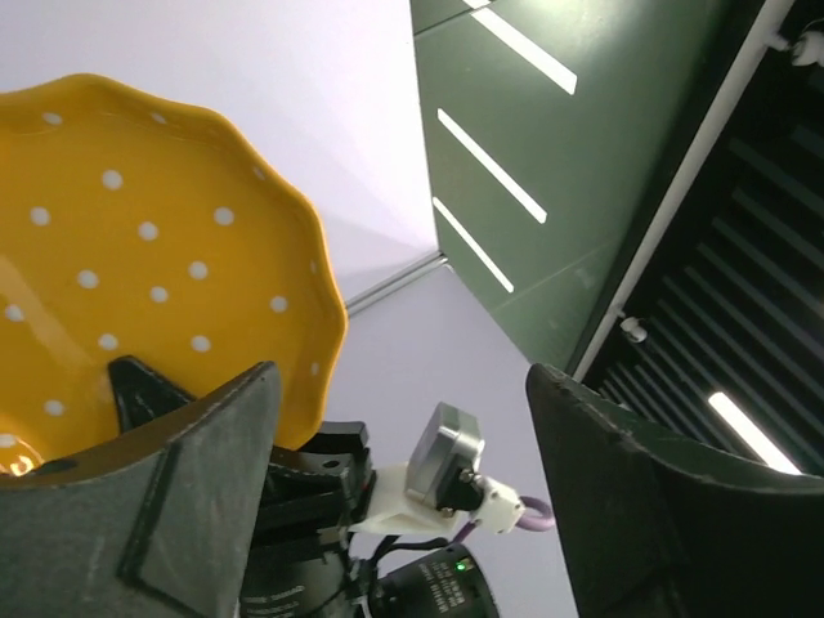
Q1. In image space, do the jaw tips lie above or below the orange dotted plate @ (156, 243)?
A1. below

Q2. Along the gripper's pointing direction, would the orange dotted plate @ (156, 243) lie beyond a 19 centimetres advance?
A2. no

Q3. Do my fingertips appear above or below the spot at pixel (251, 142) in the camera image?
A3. below

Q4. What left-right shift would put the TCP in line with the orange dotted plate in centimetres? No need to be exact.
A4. left 11 centimetres

